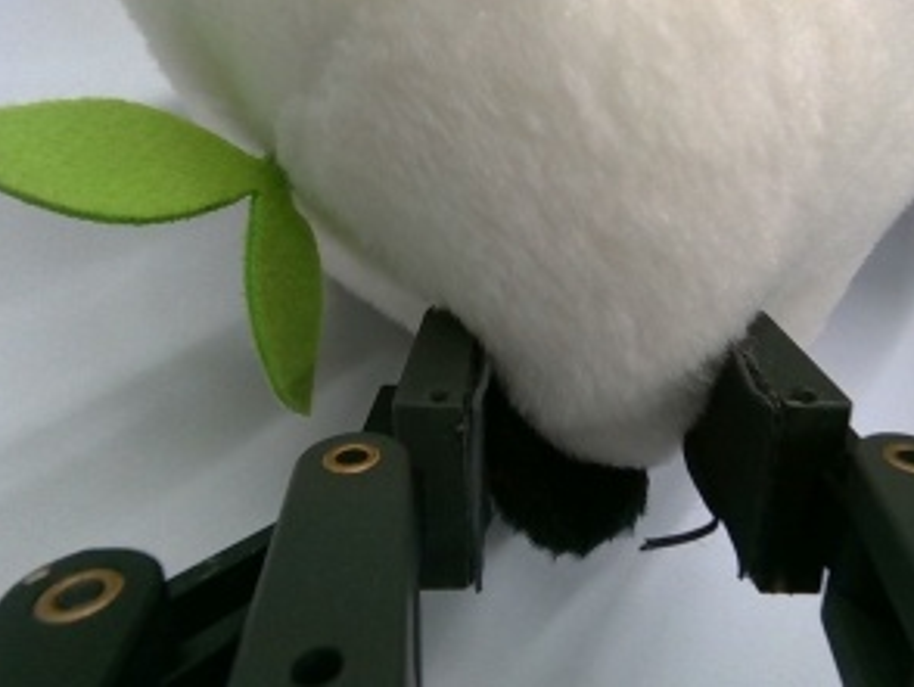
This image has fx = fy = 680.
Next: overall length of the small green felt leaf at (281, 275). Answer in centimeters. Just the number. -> 3.5
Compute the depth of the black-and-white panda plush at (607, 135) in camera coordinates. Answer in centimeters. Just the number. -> 7.7
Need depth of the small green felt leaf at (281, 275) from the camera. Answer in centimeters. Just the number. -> 9.7
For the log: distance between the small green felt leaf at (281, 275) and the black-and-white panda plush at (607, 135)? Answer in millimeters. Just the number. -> 51
